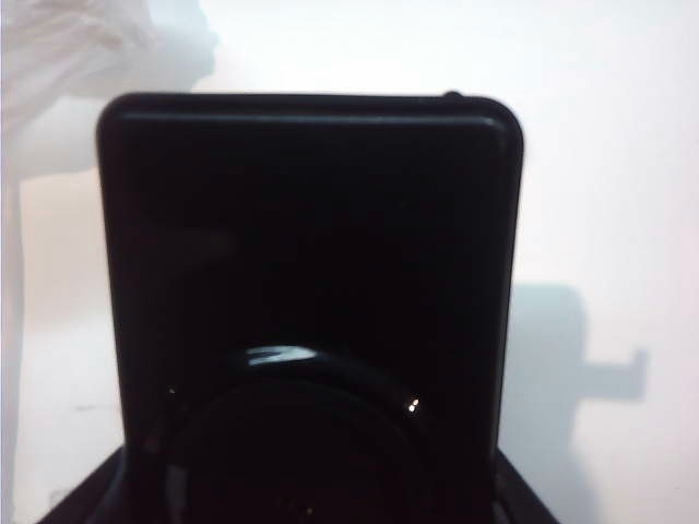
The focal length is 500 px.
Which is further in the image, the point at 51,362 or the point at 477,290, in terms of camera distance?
the point at 51,362

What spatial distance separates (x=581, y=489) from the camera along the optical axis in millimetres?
203

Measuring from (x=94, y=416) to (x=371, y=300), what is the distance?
0.198 meters

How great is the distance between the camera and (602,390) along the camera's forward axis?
0.665 feet

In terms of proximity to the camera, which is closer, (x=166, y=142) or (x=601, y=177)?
(x=166, y=142)

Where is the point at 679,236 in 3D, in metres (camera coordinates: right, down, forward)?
(0.129, -0.010, 0.199)

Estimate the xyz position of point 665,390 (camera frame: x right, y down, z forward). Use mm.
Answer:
(124, 52, 200)

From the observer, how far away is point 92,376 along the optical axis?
0.752ft

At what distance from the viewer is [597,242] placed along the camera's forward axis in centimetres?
20.3

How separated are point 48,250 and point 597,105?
25.0 cm

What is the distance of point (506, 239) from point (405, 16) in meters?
0.162

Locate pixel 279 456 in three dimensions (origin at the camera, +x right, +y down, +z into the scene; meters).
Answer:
(-0.014, 0.035, 0.088)

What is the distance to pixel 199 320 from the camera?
0.292ft

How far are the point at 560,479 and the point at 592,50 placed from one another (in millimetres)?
176

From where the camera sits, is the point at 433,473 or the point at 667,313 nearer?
the point at 433,473

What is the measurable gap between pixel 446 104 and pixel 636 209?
0.153 m

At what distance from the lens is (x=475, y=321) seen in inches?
3.45

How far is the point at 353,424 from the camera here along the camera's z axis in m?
0.086

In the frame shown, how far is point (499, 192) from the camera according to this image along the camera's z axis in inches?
3.27

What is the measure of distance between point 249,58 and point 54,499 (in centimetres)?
22.2

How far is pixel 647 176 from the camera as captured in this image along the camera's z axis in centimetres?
20.1
